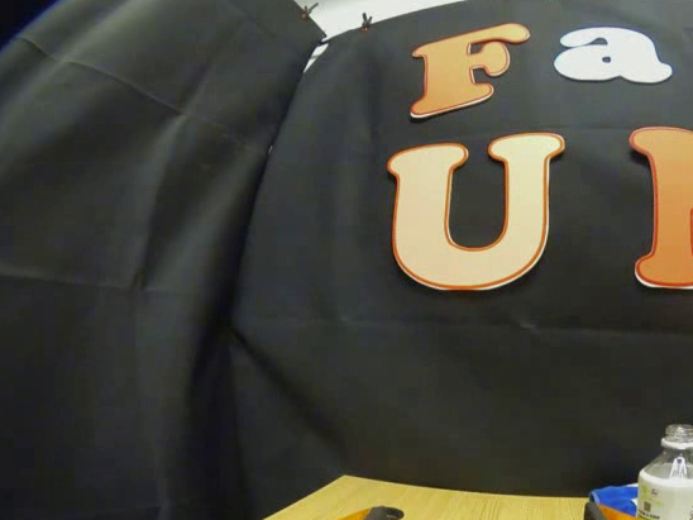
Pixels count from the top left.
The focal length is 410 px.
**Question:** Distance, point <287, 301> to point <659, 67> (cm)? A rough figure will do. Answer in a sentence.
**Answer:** distance from point <287, 301> to point <659, 67> is roughly 100 centimeters

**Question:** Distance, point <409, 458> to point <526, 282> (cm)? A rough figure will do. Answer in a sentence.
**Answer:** distance from point <409, 458> to point <526, 282> is roughly 42 centimeters

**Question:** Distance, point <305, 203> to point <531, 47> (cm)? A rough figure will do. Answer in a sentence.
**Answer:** distance from point <305, 203> to point <531, 47> is roughly 68 centimeters

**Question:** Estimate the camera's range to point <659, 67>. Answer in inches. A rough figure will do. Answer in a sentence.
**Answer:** The camera is separated from point <659, 67> by 24 inches.

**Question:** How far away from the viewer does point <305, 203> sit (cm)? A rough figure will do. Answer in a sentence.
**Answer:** The estimated depth of point <305, 203> from the camera is 93 centimeters.

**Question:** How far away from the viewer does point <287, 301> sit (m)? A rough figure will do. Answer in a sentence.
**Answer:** The depth of point <287, 301> is 0.87 meters.

